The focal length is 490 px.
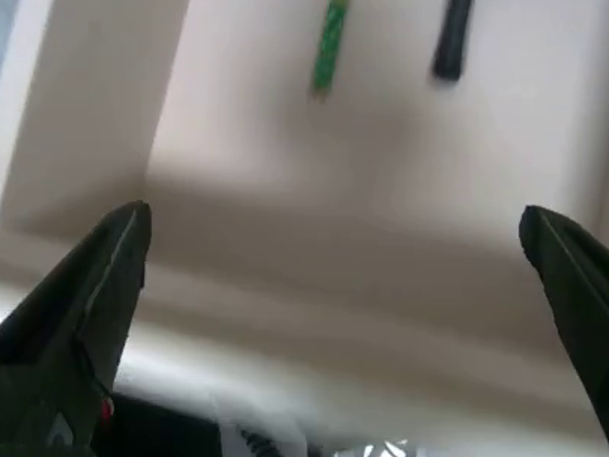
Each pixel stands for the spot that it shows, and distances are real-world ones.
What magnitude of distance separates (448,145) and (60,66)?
0.259m

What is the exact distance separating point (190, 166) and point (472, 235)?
0.219m

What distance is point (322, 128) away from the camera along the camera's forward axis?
374 mm

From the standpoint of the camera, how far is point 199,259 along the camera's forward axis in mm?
375

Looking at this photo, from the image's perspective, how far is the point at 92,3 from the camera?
28.1 centimetres

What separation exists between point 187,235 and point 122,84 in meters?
0.118

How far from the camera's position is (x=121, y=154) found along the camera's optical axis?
346 mm

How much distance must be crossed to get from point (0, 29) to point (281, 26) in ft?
2.585

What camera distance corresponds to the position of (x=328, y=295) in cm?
36.0

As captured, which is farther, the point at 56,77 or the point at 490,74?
the point at 490,74

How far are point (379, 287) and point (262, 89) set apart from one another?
17.7cm

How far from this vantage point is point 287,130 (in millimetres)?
377

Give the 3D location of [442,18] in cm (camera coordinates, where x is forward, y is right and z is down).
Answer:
(36.9, 10.5, -15.8)

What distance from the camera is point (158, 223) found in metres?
0.378

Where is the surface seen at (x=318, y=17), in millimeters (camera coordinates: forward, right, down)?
(381, 11, -164)

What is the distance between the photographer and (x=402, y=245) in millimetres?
358

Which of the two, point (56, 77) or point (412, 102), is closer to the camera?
point (56, 77)

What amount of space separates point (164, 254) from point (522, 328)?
0.877 feet

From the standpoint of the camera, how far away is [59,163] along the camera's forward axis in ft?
0.941

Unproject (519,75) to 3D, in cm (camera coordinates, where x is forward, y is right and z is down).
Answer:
(35.9, 15.8, -11.2)
